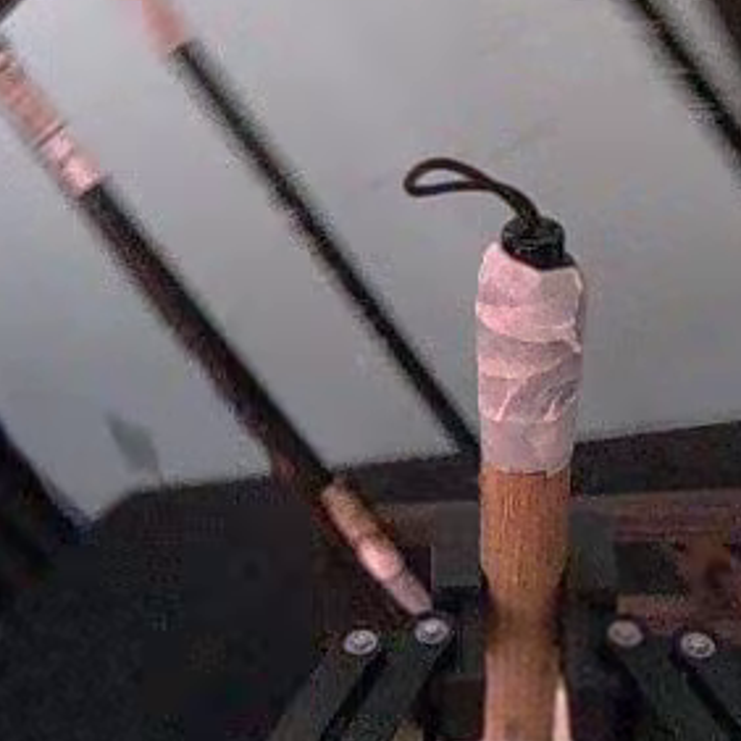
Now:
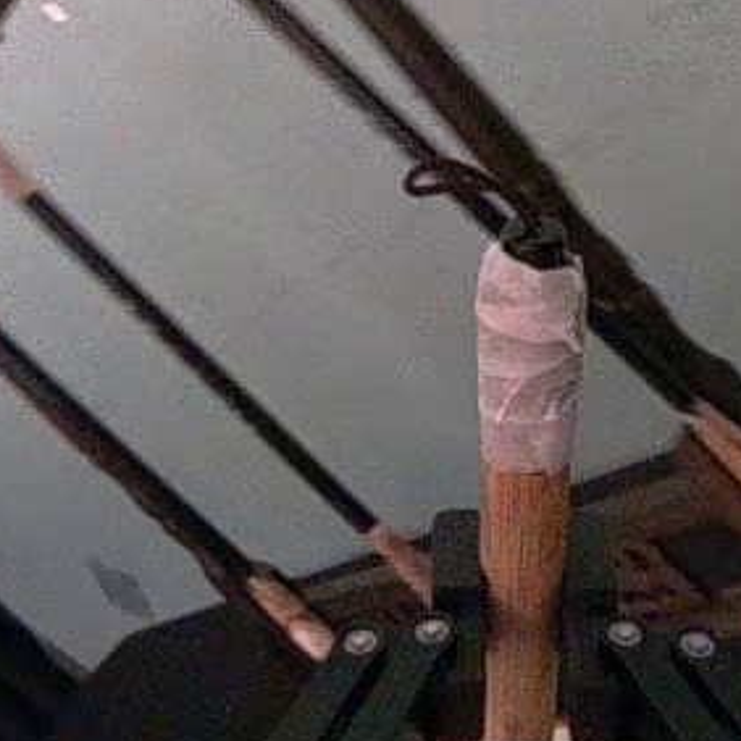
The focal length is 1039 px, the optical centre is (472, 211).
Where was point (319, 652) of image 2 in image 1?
[385, 575]
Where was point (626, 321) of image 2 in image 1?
out of view
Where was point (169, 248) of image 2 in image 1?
[259, 117]
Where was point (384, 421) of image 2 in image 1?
[452, 334]
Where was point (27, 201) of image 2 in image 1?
[177, 51]
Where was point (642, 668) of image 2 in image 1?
on the gripper
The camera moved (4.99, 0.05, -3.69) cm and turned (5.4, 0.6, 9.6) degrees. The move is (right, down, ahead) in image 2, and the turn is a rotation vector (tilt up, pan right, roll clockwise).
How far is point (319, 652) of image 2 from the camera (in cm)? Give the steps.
Same point in image 1: (385, 575)
Lens distortion: small
Corrected for the turn = (385, 575) rotated by (-5.4, -0.6, -9.6) degrees = (443, 700)
Shift in x = 443 − 319 = 124 px
Pixels from centre = 443 − 472 = -29 px
Depth = (focal length × move right − pixels from centre × move ahead) / shift = (1039 × 4.99 − (-29) × (-3.69)) / 124 = (5184.61 − 107.01) / 124 = 5077.6 / 124 = 40.9 cm
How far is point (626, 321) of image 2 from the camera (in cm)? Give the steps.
Same point in image 1: out of view, so can't triangulate
Depth ≈ 25.3 cm
